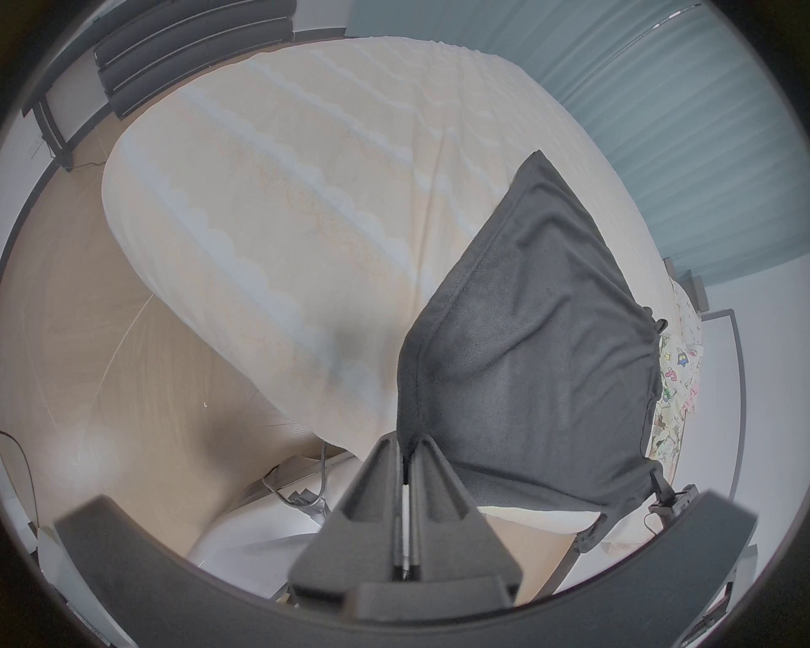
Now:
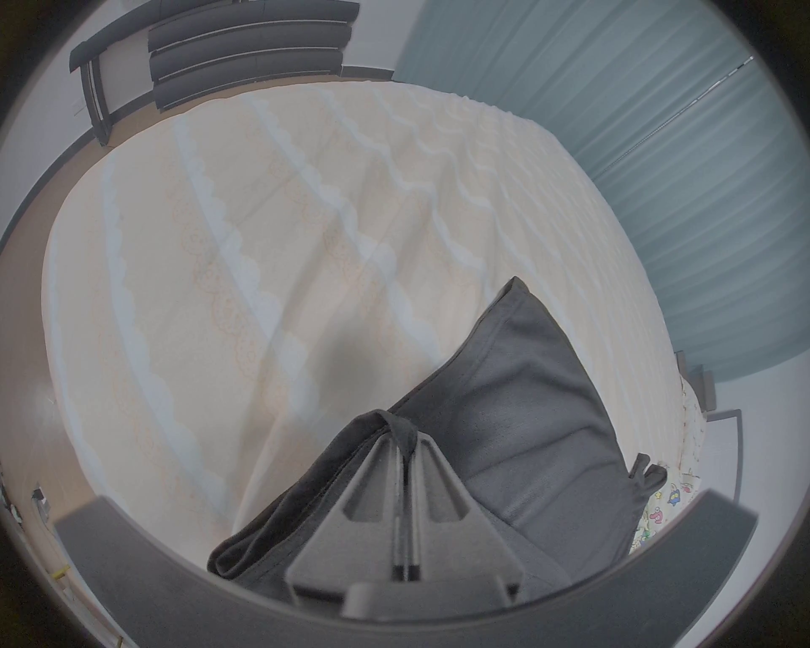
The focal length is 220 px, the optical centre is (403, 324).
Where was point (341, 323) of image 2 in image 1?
[441, 164]
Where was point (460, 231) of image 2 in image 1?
[479, 129]
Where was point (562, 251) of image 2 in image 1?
[544, 148]
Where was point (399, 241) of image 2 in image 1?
[451, 131]
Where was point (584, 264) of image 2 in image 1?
[563, 159]
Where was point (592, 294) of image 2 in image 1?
[573, 178]
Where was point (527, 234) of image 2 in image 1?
[518, 135]
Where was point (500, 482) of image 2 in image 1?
[551, 262]
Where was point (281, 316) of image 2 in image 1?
[408, 159]
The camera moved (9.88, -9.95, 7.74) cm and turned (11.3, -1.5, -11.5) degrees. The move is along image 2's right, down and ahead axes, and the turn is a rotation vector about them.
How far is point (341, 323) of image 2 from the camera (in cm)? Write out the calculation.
Match in image 1: (441, 164)
Lens distortion: too large to triangulate
Depth: about 11.8 cm
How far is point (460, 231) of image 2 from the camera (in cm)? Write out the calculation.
Match in image 1: (479, 129)
Lens distortion: too large to triangulate
Depth: about 17.7 cm
